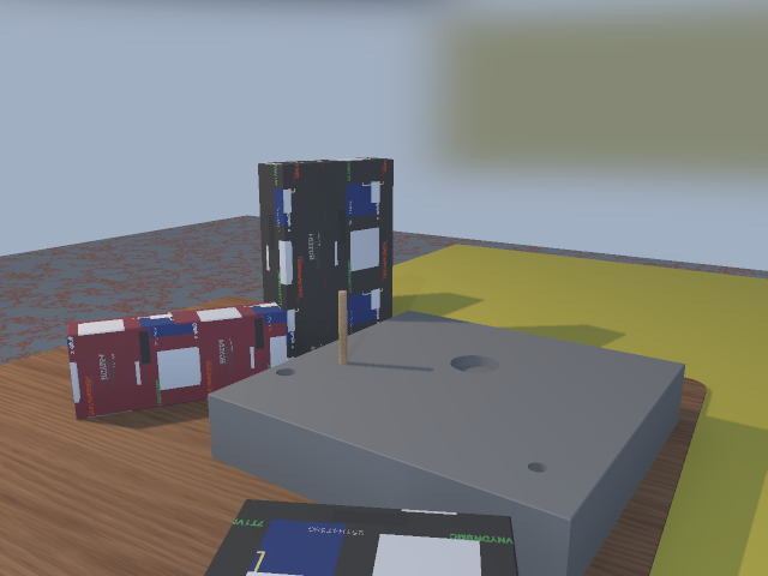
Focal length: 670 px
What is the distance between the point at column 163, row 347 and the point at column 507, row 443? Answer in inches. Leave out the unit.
8.6
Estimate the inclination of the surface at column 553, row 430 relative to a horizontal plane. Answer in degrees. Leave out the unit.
0
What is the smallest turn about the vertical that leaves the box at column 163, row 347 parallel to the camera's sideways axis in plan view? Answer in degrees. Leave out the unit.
23
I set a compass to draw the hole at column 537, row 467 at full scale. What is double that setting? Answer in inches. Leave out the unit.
0.3
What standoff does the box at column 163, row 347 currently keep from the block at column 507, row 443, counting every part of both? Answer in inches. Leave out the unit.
1.3
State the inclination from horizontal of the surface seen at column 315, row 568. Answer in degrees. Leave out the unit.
0
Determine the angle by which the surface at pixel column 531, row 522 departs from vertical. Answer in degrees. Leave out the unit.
0
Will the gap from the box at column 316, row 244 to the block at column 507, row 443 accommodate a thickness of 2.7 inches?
No.
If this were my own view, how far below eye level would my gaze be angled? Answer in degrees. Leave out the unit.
14
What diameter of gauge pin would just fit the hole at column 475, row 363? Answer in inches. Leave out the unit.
1.1
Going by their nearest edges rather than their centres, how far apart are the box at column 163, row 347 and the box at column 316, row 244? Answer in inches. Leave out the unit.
0.5
